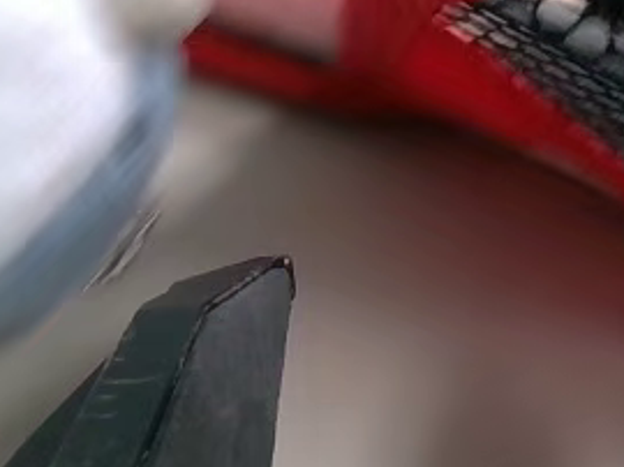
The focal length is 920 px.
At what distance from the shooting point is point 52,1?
0.12 m

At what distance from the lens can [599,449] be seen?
0.437ft

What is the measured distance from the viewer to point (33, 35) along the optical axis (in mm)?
121

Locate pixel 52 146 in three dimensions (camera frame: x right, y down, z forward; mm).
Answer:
(-33, -11, 123)

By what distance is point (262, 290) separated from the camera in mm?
97

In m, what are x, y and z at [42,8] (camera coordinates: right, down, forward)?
(-0.034, -0.029, 0.122)

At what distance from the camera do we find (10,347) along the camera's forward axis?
0.455ft

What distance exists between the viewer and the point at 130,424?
7.0cm

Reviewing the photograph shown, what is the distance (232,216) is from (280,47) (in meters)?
0.04

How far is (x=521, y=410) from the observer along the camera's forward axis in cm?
13.7

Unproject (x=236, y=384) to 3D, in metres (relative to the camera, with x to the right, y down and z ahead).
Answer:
(-0.006, 0.014, 0.087)

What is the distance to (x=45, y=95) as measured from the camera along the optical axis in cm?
12.2

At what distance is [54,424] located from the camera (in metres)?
0.07
